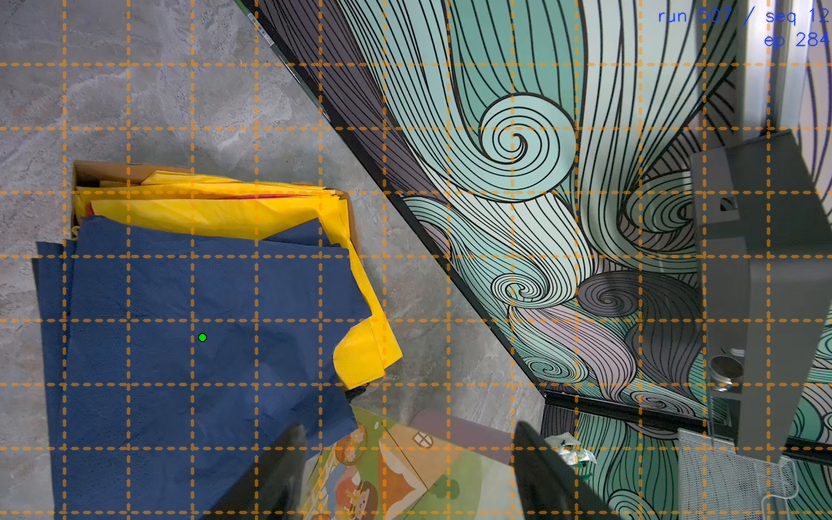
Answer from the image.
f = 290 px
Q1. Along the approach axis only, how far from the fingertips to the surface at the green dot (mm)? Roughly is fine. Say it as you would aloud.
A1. One hundred twelve millimetres

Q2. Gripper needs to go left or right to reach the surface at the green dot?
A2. Left

